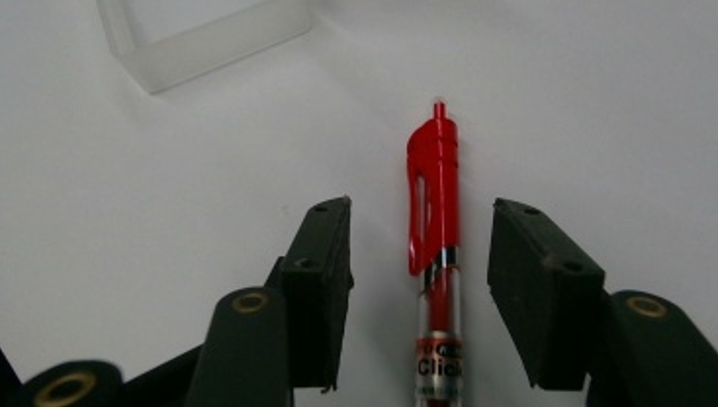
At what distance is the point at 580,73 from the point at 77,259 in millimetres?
182

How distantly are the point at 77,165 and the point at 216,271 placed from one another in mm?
71

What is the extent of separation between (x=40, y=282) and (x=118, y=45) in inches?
3.90

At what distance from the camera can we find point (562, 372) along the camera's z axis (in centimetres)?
7.1

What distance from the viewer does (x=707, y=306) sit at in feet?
0.36

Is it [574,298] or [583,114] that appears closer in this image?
[574,298]

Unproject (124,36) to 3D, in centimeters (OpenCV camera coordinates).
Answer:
(-9.9, -7.1, 18.2)

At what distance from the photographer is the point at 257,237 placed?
5.29 inches

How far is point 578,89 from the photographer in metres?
0.15

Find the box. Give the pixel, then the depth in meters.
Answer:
(208, 24), 0.151 meters

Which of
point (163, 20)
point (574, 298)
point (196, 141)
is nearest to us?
point (574, 298)

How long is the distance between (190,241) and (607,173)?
0.13m

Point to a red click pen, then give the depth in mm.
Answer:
(433,200), 125 mm

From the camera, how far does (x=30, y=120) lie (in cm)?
16.6

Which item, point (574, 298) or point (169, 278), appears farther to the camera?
point (169, 278)

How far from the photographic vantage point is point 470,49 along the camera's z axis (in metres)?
0.16

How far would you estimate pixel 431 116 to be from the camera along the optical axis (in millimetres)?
148

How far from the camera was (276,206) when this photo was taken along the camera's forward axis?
138mm

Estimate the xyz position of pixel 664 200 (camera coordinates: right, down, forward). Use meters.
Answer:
(0.094, -0.001, 0.125)
